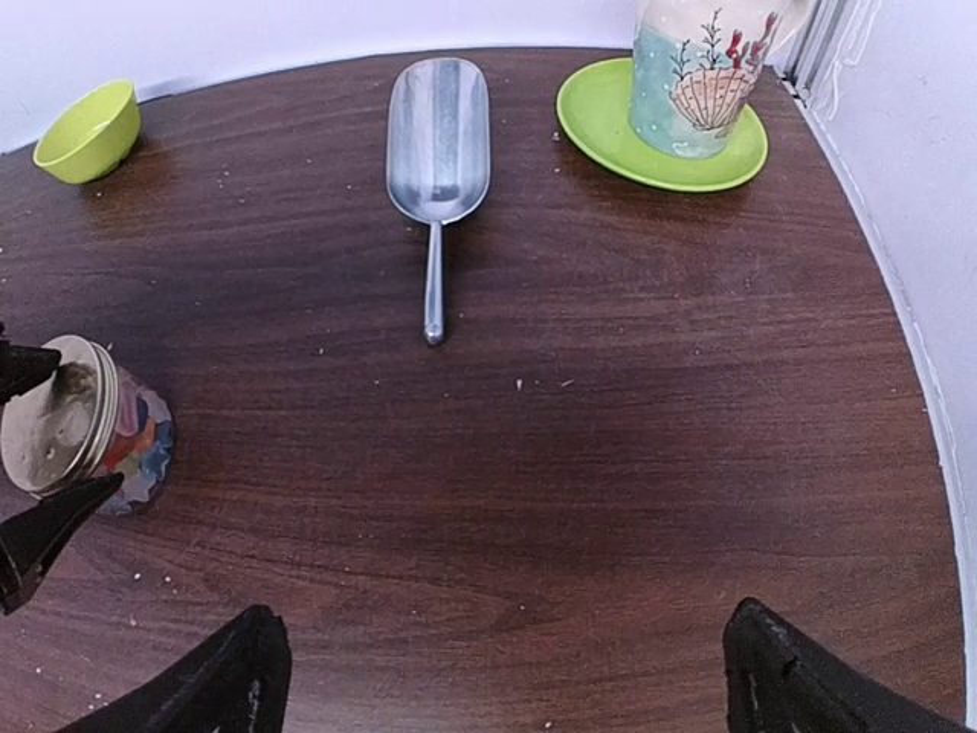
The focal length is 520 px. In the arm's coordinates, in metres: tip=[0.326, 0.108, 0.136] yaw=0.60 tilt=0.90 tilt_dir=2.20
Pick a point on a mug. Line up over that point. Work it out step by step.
Mug: pixel (699, 49)
Spot straight below the gripper: (518, 625)
Error right in the image ≈ 0.113 m
Error up in the image ≈ 0.267 m
Image right, in the arm's axes = (cos(yaw), sin(yaw)) = (cos(0.60), sin(0.60)) = (0.825, 0.565)
Image up, in the arm's axes = (-sin(yaw), cos(yaw)) = (-0.565, 0.825)
Move = error right × image right + error up × image up = 0.113 × (0.825, 0.565) + 0.267 × (-0.565, 0.825) = (-0.058, 0.284) m
New position = tip + move = (0.326, 0.108) + (-0.058, 0.284) = (0.268, 0.392) m
Length of the move = √((-0.058)² + 0.284²) = 0.290 m
Lined up before the move (within 0.02 m)? 0.290 ≥ 0.02, so no
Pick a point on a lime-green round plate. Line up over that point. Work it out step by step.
Lime-green round plate: pixel (596, 95)
Spot straight below the gripper: (518, 625)
Error right in the image ≈ 0.069 m
Error up in the image ≈ 0.335 m
Image right, in the arm's axes = (cos(yaw), sin(yaw)) = (cos(0.60), sin(0.60)) = (0.825, 0.565)
Image up, in the arm's axes = (-sin(yaw), cos(yaw)) = (-0.565, 0.825)
Move = error right × image right + error up × image up = 0.069 × (0.825, 0.565) + 0.335 × (-0.565, 0.825) = (-0.132, 0.315) m
New position = tip + move = (0.326, 0.108) + (-0.132, 0.315) = (0.194, 0.423) m
Length of the move = √((-0.132)² + 0.315²) = 0.342 m
Lined up before the move (within 0.02 m)? 0.342 ≥ 0.02, so no
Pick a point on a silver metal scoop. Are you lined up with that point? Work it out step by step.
Silver metal scoop: pixel (438, 153)
Spot straight below the gripper: (518, 625)
Error right in the image ≈ -0.035 m
Error up in the image ≈ 0.235 m
Image right, in the arm's axes = (cos(yaw), sin(yaw)) = (cos(0.60), sin(0.60)) = (0.825, 0.565)
Image up, in the arm's axes = (-sin(yaw), cos(yaw)) = (-0.565, 0.825)
Move = error right × image right + error up × image up = -0.035 × (0.825, 0.565) + 0.235 × (-0.565, 0.825) = (-0.162, 0.174) m
New position = tip + move = (0.326, 0.108) + (-0.162, 0.174) = (0.164, 0.282) m
Length of the move = √((-0.162)² + 0.174²) = 0.238 m
Lined up (within 0.02 m)? 0.238 ≥ 0.02, so no
